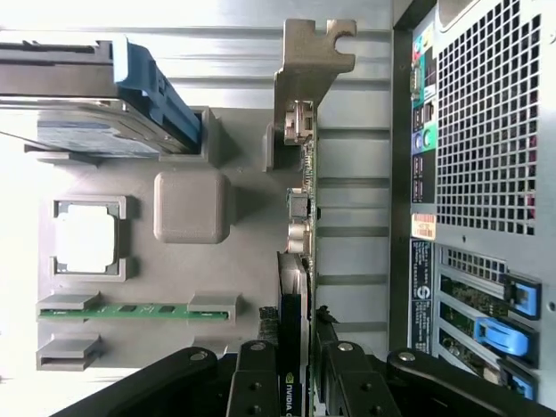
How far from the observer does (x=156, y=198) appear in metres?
0.140

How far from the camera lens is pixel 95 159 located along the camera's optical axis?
26.9 cm

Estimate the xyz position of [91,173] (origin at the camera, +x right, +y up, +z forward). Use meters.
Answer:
(-0.146, 0.027, 0.273)

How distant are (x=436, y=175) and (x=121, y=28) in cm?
26.6

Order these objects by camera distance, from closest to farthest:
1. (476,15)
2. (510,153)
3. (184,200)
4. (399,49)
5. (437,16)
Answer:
(184,200) < (510,153) < (476,15) < (437,16) < (399,49)

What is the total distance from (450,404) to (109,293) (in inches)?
10.28

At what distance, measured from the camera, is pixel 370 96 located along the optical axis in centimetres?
28.6

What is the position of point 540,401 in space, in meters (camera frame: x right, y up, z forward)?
(0.107, -0.079, 0.141)

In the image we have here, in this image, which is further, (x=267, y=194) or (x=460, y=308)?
(x=267, y=194)

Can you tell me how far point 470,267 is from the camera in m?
0.210

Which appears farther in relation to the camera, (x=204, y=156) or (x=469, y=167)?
(x=204, y=156)

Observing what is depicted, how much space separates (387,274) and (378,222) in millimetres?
44

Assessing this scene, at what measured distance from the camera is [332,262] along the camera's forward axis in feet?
0.945

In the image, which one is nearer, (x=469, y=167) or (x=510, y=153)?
(x=510, y=153)

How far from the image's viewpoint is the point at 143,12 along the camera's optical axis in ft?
0.922

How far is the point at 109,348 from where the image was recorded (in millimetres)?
277

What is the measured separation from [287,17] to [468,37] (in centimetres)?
14.4

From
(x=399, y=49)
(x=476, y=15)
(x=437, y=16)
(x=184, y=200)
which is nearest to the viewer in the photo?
(x=184, y=200)

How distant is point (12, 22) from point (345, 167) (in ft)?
0.955

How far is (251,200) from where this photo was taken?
0.280 m

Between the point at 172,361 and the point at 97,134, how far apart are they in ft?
0.443

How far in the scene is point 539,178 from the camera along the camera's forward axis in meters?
0.144

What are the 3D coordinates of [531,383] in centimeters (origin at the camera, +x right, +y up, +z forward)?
(10.7, -7.4, 14.5)
